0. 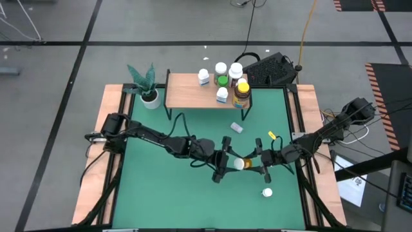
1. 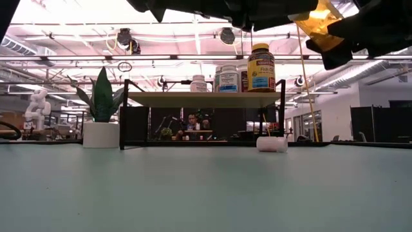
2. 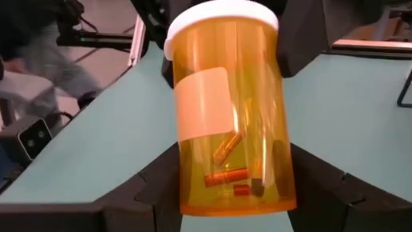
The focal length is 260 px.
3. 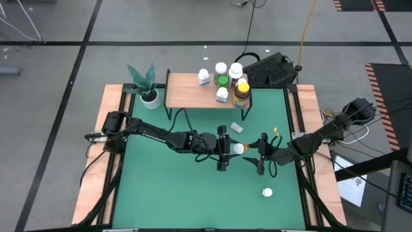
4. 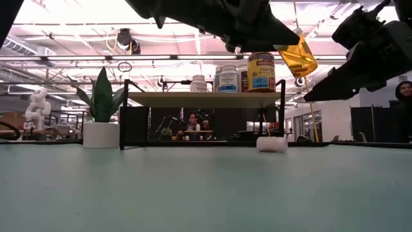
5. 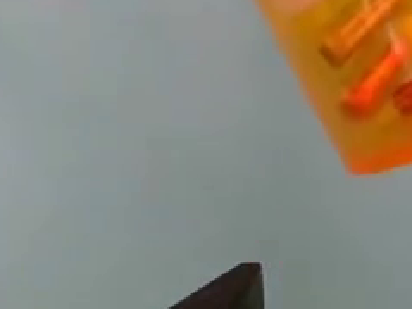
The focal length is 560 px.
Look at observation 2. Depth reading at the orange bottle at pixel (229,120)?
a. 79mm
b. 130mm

a

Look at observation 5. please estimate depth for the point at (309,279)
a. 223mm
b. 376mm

a

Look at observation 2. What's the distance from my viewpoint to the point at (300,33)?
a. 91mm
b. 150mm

a

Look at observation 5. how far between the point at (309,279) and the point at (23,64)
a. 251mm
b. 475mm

a

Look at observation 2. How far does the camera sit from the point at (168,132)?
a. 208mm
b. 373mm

b

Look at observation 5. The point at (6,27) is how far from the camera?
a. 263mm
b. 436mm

b

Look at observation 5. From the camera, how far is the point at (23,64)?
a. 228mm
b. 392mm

b

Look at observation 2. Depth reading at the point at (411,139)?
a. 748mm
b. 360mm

b

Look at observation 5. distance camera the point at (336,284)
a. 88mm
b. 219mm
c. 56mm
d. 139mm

b

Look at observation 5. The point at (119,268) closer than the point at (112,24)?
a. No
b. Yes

b

